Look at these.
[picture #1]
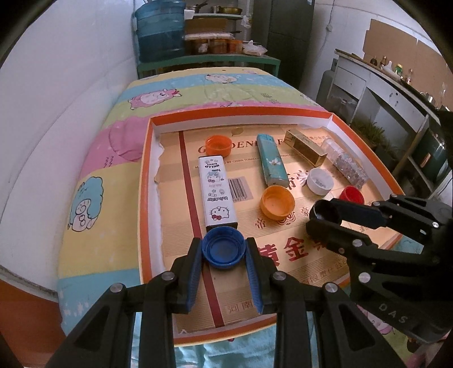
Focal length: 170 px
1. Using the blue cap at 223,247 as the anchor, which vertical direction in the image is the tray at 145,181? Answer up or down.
Up.
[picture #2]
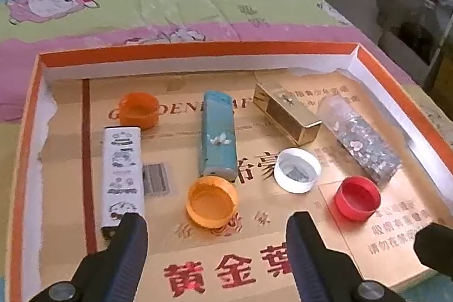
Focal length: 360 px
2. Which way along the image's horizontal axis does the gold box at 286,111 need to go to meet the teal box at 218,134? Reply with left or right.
Left.
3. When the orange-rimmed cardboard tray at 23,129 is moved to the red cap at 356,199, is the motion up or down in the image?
Down.
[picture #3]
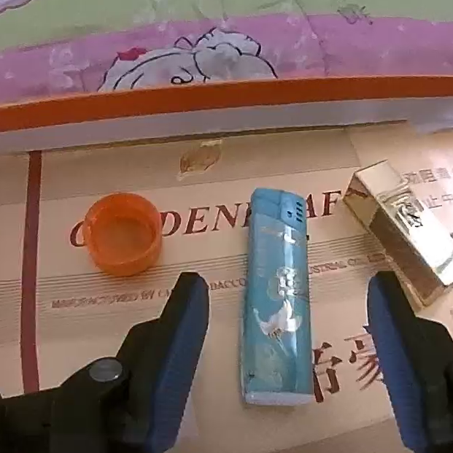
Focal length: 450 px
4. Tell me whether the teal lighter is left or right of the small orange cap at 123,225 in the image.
Right.
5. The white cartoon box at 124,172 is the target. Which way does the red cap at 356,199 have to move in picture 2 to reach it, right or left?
Left.
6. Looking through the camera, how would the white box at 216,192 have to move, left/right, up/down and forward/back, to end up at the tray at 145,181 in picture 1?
6.0 cm left, then 0.9 cm up, then 1.1 cm back.
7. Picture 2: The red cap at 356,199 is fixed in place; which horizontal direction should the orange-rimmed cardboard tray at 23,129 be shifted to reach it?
Right.
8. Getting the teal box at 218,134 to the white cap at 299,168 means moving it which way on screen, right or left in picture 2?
Right.
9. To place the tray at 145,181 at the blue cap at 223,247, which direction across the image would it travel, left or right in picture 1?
Right.
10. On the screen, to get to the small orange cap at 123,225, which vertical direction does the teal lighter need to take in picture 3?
Up.
